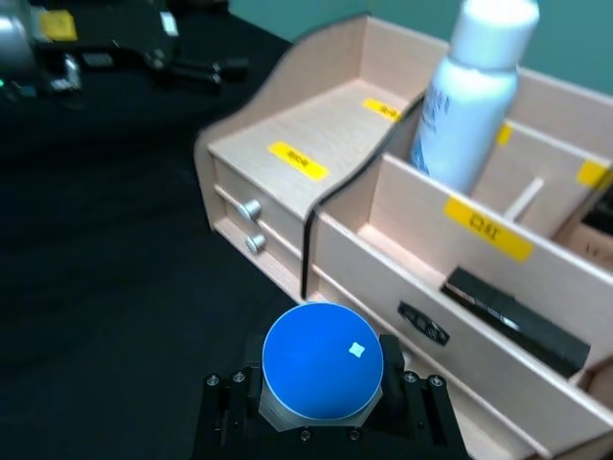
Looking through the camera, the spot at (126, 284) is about 0.288 metres away.
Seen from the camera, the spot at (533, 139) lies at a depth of 0.222 metres.
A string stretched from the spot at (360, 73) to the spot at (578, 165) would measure 0.207 metres.
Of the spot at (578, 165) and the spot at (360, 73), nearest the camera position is the spot at (578, 165).
